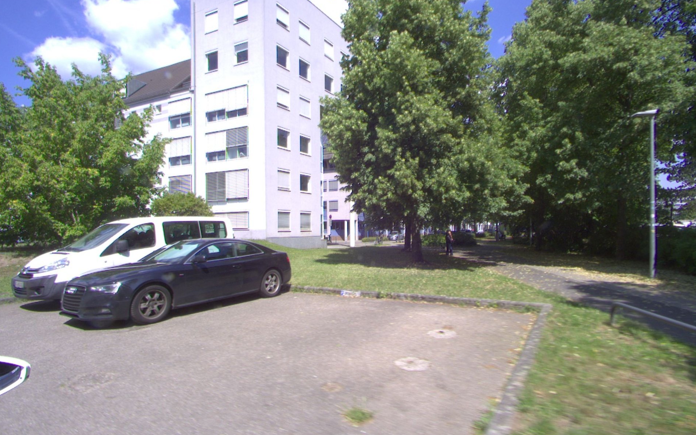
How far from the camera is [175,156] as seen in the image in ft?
99.8

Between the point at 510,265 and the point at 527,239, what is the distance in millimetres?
20186

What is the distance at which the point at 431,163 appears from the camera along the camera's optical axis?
12408 mm

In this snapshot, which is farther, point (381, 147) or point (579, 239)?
point (579, 239)

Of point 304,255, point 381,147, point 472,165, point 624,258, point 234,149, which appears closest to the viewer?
point 472,165

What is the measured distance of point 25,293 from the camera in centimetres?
726

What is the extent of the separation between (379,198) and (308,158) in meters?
18.6

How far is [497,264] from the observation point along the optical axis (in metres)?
14.9

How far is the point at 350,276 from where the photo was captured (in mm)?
10995

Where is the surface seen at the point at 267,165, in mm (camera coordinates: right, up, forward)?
(-5930, 3644, 26399)

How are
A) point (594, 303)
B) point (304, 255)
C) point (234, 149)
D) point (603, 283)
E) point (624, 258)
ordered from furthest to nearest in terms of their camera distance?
point (234, 149) > point (304, 255) > point (624, 258) > point (603, 283) > point (594, 303)

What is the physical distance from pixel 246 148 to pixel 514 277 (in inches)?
928

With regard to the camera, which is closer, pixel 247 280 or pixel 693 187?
pixel 247 280

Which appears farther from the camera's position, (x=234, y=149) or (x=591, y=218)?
(x=234, y=149)

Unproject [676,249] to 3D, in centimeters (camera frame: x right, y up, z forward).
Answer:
(1077, -101, 1177)

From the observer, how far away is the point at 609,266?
13518mm

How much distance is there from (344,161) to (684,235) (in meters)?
12.2

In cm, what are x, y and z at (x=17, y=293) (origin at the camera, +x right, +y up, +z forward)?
(-679, -150, 736)

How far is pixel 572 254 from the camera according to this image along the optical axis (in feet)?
62.3

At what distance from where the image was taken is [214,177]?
3147 centimetres

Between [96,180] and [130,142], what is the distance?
7.11 feet

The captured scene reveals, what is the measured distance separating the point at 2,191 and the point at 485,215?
18.4m

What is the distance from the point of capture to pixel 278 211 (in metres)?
27.3
